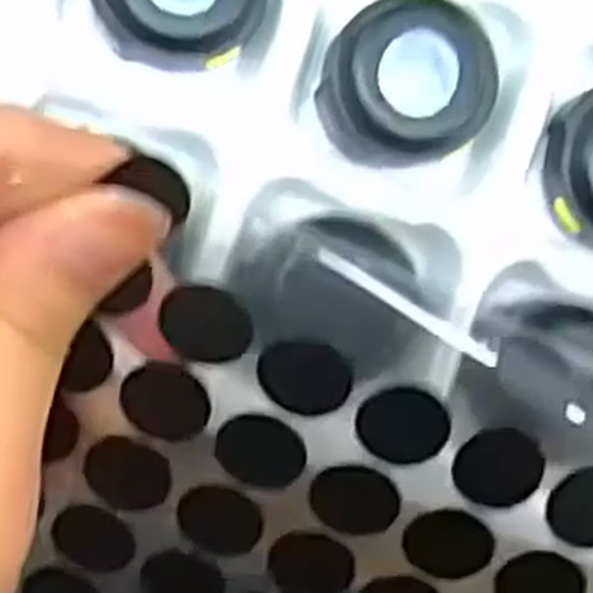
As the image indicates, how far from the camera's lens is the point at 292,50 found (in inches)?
7.83

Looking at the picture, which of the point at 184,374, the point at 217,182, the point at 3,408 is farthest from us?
the point at 217,182

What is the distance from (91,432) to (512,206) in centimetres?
8.4

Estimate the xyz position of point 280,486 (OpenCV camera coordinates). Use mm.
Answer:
(-2, 29, 172)

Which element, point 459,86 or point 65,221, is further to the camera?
point 459,86

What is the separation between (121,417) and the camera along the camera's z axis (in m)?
0.172

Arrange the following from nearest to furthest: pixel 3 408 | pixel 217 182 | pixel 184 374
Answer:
1. pixel 3 408
2. pixel 184 374
3. pixel 217 182

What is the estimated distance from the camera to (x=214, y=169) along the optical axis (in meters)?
0.195

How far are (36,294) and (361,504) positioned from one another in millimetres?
59

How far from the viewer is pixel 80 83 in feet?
0.645

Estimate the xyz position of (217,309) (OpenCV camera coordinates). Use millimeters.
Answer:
(-11, 2, 161)

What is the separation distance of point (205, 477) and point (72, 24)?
0.270ft

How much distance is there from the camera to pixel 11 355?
145 mm

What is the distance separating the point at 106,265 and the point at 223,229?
0.047m

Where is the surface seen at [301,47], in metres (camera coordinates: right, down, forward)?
(0.001, -0.043, 0.199)

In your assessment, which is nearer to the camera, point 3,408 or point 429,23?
point 3,408

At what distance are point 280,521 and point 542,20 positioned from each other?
0.334 ft

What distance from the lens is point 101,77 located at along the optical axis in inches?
7.81

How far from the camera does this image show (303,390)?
0.164 m

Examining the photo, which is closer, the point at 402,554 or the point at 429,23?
the point at 402,554

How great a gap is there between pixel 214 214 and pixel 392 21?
0.148 ft

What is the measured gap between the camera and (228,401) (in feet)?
0.549

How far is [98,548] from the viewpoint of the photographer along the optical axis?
182 mm
